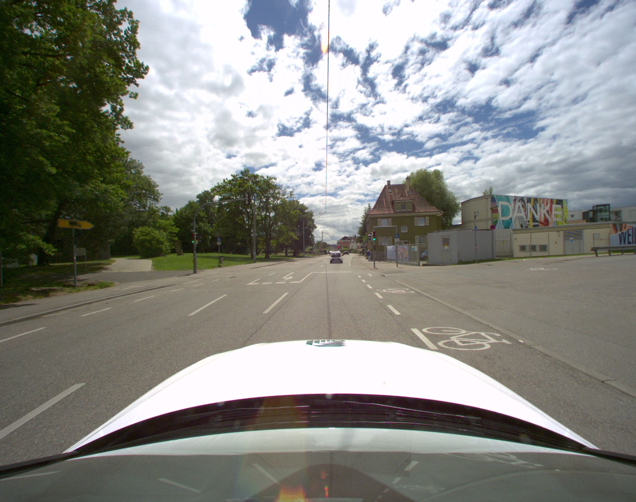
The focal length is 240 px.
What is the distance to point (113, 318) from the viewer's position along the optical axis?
6405mm

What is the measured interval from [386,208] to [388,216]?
1.67 m

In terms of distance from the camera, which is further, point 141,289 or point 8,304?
point 141,289

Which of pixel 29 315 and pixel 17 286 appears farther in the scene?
pixel 17 286

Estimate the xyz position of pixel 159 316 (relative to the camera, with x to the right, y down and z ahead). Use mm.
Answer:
(-4316, 1756, 6299)

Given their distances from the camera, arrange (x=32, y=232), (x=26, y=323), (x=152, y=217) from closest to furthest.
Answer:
(x=26, y=323) → (x=32, y=232) → (x=152, y=217)

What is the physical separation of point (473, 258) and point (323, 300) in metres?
16.3

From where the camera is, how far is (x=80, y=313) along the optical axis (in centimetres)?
721

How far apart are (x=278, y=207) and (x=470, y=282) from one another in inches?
1464

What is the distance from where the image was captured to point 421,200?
37080 mm

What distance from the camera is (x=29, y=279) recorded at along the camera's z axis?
1691 cm

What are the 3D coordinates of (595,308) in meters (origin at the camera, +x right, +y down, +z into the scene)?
(6.24, 1.32, 5.44)

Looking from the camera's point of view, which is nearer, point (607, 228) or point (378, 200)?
point (607, 228)

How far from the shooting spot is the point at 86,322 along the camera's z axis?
6.11m

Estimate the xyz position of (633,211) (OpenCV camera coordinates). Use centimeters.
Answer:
(7538, -915, 5770)

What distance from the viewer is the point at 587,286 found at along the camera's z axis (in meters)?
7.60

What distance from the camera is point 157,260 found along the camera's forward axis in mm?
33321

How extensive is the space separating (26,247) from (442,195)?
50.8 metres

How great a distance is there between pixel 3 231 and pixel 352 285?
1527cm

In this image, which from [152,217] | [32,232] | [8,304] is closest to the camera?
[8,304]

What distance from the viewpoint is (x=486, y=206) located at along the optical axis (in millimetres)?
41031

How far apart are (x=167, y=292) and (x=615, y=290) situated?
641 inches

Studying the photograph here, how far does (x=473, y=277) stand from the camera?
36.1 ft
